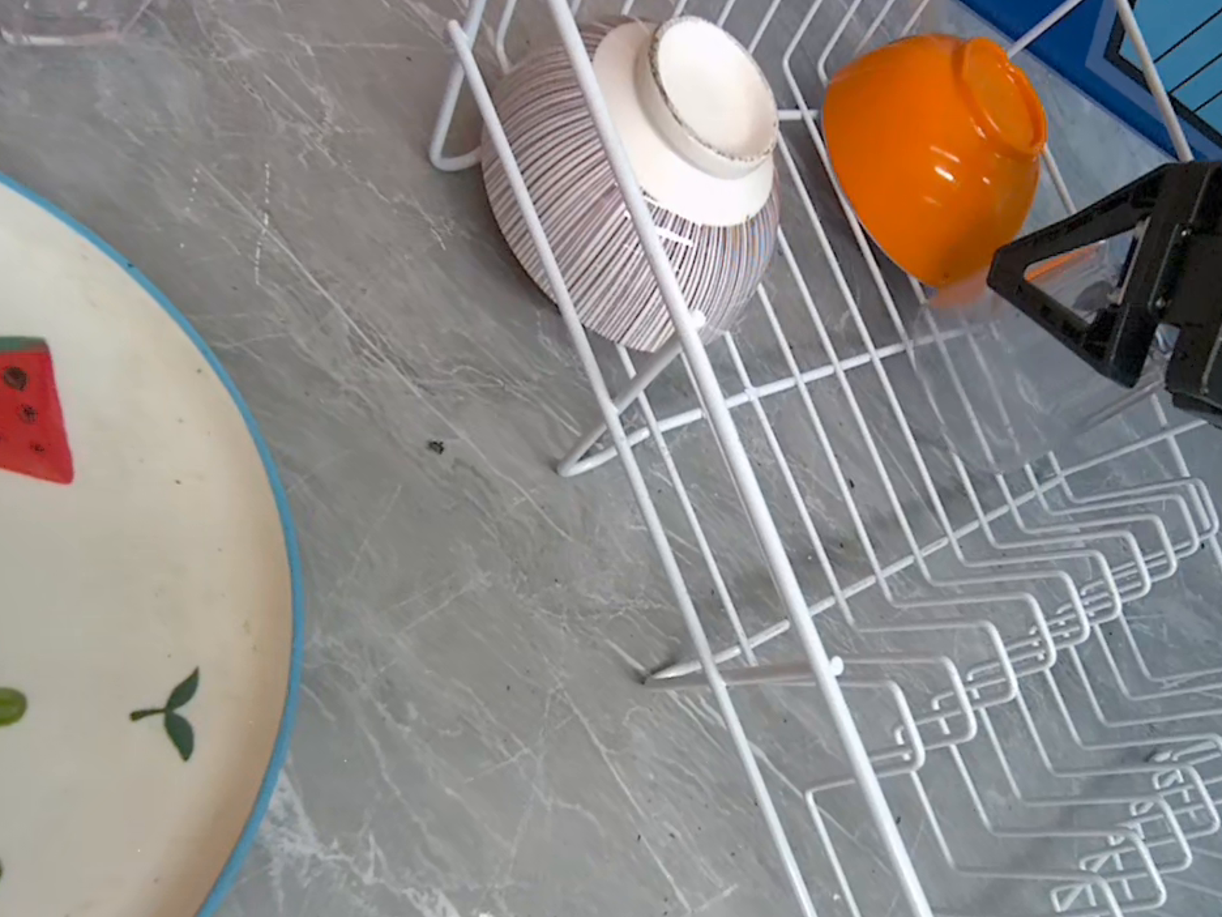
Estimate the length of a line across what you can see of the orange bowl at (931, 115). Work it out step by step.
Actual span ≈ 10.0 cm
Edges: (845, 194), (1044, 115)
Apparent span = √((1044 − 845)² + (194 − 115)²) = 214 px
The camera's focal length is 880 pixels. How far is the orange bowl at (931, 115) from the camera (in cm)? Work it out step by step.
Depth = focal length × actual span ÷ apparent span = 880 × 10.0 ÷ 214 = 41.1 cm
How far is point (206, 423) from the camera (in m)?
0.212
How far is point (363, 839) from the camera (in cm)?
24.3
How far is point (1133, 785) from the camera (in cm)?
44.6
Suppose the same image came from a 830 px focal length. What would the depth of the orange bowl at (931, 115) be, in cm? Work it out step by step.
Depth = focal length × actual span ÷ apparent span = 830 × 10.0 ÷ 214 = 38.8 cm
